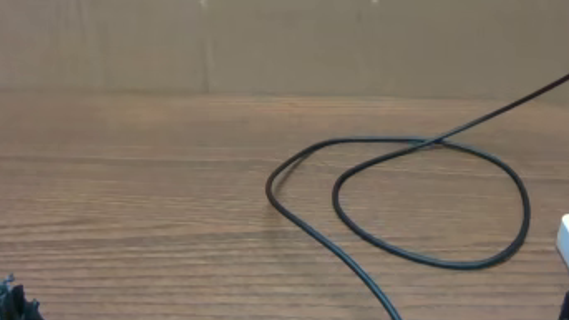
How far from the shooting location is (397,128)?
0.557 metres

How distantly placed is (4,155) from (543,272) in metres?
0.487

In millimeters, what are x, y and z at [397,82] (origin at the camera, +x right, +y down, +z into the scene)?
(131, -91, 618)

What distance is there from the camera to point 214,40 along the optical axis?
24.47 inches

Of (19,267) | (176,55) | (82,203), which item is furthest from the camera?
(176,55)

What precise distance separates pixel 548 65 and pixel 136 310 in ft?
1.632

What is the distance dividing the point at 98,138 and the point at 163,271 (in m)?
0.228

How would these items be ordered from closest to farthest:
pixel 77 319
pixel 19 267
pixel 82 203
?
pixel 77 319, pixel 19 267, pixel 82 203

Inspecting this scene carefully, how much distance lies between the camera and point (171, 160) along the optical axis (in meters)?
0.513

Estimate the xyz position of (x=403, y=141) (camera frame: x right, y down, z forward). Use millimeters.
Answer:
(118, -19, 531)

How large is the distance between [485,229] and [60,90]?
524mm

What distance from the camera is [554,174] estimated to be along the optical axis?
469 mm

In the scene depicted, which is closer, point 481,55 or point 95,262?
point 95,262

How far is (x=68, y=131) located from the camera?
0.573m

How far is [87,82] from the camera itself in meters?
0.668

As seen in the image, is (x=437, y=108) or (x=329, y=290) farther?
(x=437, y=108)

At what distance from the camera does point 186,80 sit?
650 millimetres

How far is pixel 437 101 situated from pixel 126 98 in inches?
14.34

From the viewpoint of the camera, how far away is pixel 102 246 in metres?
0.406

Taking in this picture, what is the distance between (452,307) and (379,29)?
0.345 metres

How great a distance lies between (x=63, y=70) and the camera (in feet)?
2.180

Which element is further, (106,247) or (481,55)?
(481,55)

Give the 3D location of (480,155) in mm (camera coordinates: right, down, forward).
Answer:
(184, -5, 502)
